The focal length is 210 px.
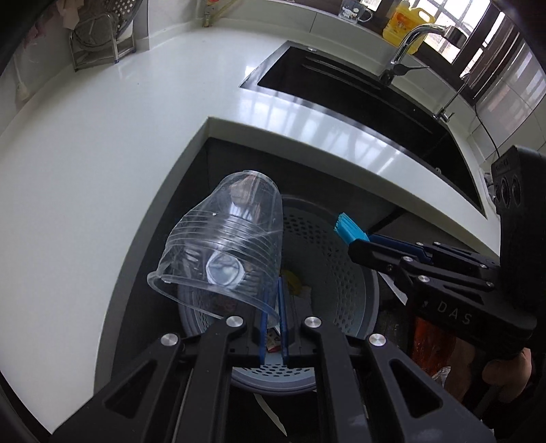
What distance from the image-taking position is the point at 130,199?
16.7 centimetres

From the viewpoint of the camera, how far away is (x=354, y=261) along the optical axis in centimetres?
14.6

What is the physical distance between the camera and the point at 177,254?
105 millimetres

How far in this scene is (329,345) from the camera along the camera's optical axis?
0.063 meters

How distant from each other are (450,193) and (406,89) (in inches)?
19.41

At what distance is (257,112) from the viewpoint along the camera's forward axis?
0.830ft

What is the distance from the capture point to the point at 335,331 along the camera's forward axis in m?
0.071

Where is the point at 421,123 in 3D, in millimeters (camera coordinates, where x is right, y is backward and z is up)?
(527, -533, 372)

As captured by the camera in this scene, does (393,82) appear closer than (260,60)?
No

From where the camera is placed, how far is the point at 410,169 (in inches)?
11.26

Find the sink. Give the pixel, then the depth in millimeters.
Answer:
(358, 91), 524 millimeters

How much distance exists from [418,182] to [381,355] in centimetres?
32.2

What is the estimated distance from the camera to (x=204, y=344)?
0.207ft

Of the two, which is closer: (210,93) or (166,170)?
(166,170)

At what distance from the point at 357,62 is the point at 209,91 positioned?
0.582 metres

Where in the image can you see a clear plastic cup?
[225, 248]

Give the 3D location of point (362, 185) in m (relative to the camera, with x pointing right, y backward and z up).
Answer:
(0.131, -0.281, 0.062)

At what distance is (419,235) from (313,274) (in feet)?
0.805
